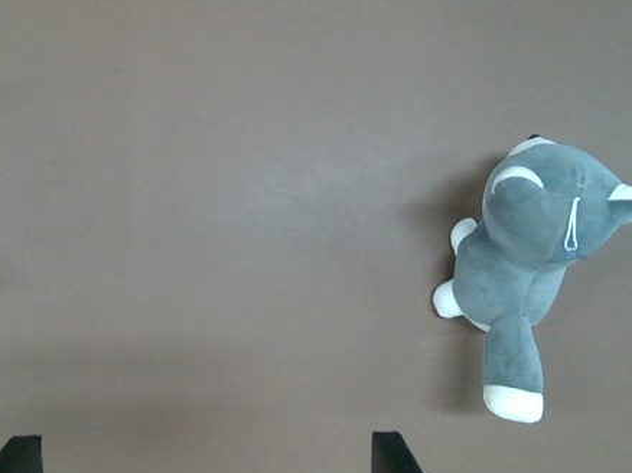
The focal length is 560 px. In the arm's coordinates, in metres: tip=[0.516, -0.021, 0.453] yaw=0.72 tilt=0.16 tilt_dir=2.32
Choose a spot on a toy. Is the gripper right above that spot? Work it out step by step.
Toy: pixel (556, 202)
Going straight down, the gripper lands at: (233, 311)
Offset right in the picture ≈ 0.283 m
Offset up in the picture ≈ 0.101 m
Picture right, in the arm's axes = (cos(yaw), sin(yaw)) = (cos(0.72), sin(0.72)) = (0.752, 0.659)
Picture up, in the arm's axes = (-sin(yaw), cos(yaw)) = (-0.659, 0.752)
Move = offset right * picture right + offset up * picture up = 0.283 * (0.752, 0.659) + 0.101 * (-0.659, 0.752) = (0.146, 0.262) m
Goal = tip + move = (0.516, -0.021) + (0.146, 0.262) = (0.662, 0.241) m
Length of the move = sqrt(0.146^2 + 0.262^2) = 0.300 m
Lined up (within 0.02 m)? 0.300 >= 0.02, so no
